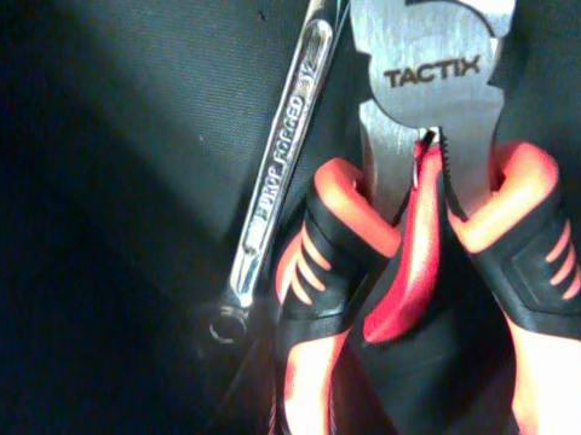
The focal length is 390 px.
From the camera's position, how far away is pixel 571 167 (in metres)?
0.109

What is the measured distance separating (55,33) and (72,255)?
0.069 metres

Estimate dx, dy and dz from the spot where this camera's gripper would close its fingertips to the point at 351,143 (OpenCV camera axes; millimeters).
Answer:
(15, -56, 18)

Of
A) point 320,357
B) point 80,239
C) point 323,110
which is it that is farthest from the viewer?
point 80,239

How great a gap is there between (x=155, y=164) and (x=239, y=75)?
0.041 meters

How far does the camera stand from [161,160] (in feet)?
0.417

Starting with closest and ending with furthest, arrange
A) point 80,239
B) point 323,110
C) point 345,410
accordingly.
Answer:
point 345,410, point 323,110, point 80,239

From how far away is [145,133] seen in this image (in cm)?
12.3

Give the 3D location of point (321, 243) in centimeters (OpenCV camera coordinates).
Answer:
(0.6, 0.5, 8.1)

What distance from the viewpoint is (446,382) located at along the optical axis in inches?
5.64

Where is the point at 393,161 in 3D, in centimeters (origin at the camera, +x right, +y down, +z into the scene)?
(2.2, -1.2, 8.2)

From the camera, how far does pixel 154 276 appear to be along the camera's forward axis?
0.493ft

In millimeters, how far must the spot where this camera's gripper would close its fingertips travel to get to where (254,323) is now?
55

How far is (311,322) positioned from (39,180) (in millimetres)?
107

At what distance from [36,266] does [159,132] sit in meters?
0.057

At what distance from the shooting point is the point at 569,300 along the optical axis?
7.9cm

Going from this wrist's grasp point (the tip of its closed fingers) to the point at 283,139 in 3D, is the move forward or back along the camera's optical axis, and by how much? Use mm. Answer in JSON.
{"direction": "forward", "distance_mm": 19}

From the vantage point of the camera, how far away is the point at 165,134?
0.401 ft

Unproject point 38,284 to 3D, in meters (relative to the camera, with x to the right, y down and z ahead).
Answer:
(-0.078, 0.021, 0.123)

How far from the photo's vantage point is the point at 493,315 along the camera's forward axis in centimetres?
13.6

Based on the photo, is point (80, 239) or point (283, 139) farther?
point (80, 239)

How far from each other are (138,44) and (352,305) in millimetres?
91

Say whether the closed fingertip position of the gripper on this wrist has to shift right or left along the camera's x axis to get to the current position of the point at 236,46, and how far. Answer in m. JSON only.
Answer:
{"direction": "left", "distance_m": 0.017}

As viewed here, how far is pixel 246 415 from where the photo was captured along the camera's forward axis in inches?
2.38

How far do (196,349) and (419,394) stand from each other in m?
0.087

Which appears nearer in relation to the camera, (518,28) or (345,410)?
(345,410)

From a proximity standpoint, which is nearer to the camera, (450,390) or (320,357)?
(320,357)
